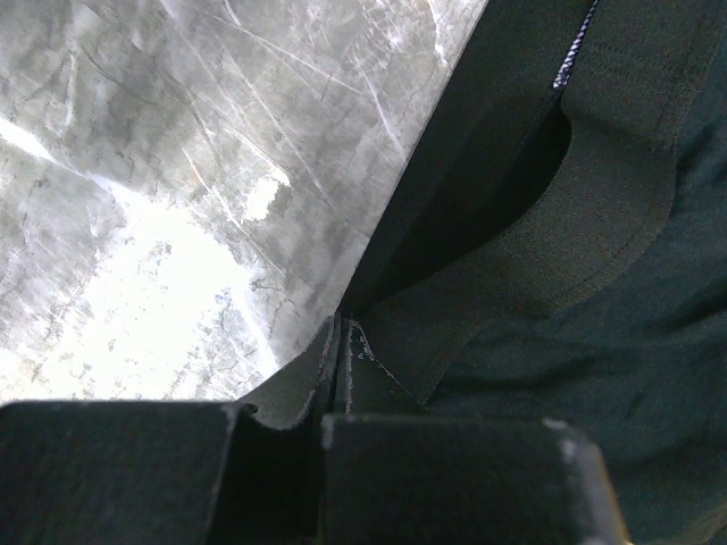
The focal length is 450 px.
1. I need to know: is pixel (278, 45) over 0.07m from the camera? Write 1 for yes and 0 for no.
1
2. What is the distance between the camera and pixel (180, 394)? I need it in m.
0.154m
3. Please tell me the depth of pixel (460, 223) as seen from the camera. I need it in m.
0.150m
4. How far off is pixel (528, 36) from whoever took this picture? I need it in m.
0.139m
5. depth of pixel (389, 130)
I need it in m.
0.141m
